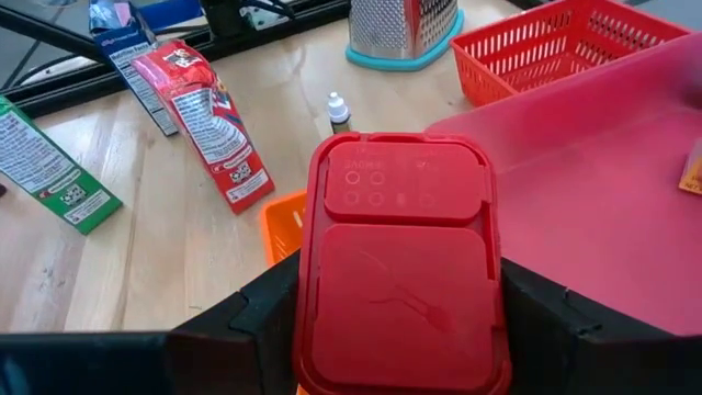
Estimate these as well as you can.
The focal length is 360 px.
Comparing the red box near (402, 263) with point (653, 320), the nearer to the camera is the red box near (402, 263).
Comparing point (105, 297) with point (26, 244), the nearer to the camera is point (105, 297).
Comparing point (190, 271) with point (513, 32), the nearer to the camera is point (190, 271).
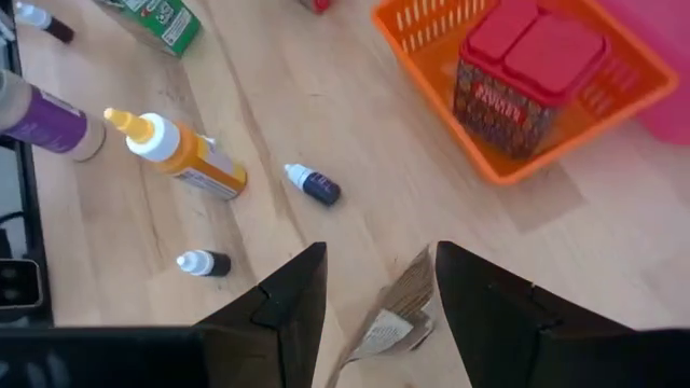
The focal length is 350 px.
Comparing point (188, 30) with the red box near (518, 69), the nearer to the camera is the red box near (518, 69).
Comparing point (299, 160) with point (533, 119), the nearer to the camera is point (533, 119).
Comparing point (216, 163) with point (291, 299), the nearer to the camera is point (291, 299).
